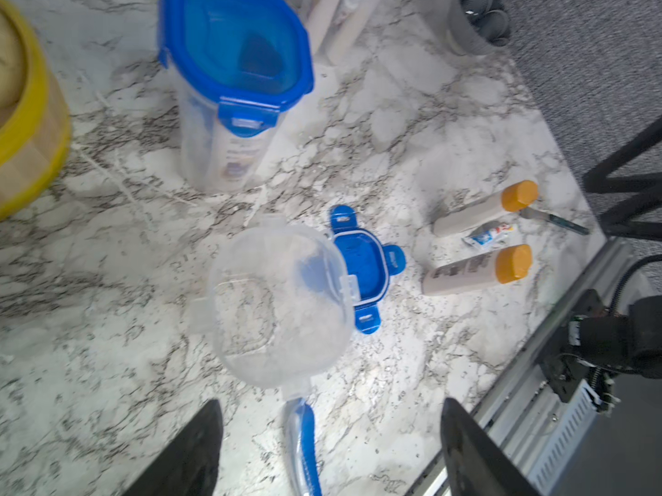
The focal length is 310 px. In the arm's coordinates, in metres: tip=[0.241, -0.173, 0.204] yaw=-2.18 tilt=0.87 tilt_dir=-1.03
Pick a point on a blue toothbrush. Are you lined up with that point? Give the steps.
Blue toothbrush: pixel (304, 445)
Going straight down, the gripper lands at: (226, 366)
Offset right in the picture ≈ 0.069 m
Offset up in the picture ≈ -0.060 m
Picture right, in the arm's axes = (cos(yaw), sin(yaw)) = (cos(-2.18), sin(-2.18)) = (-0.572, -0.820)
Picture up, in the arm's axes = (-sin(yaw), cos(yaw)) = (0.820, -0.572)
Move = offset right * picture right + offset up * picture up = 0.069 * (-0.572, -0.820) + (-0.060) * (0.820, -0.572) = (-0.089, -0.022) m
Goal = tip + move = (0.241, -0.173) + (-0.089, -0.022) = (0.152, -0.195) m
Length of the move = sqrt((-0.089)^2 + (-0.022)^2) = 0.092 m
Lined up (within 0.02 m)? 0.092 >= 0.02, so no
